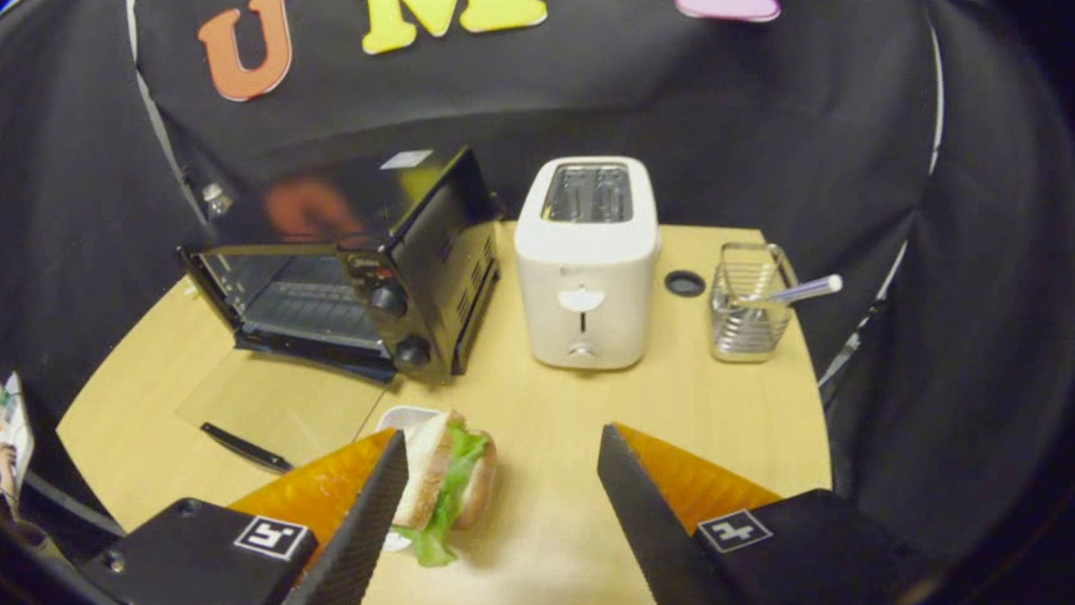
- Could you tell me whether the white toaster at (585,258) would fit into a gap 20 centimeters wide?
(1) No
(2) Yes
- (2)
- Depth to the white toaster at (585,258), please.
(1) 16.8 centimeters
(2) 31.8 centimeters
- (2)
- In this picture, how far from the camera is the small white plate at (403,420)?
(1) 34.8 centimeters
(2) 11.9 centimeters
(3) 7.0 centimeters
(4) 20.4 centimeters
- (1)
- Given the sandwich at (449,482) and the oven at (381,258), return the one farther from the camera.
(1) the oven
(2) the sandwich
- (1)
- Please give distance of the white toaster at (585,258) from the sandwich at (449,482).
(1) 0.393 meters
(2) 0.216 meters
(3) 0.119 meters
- (2)
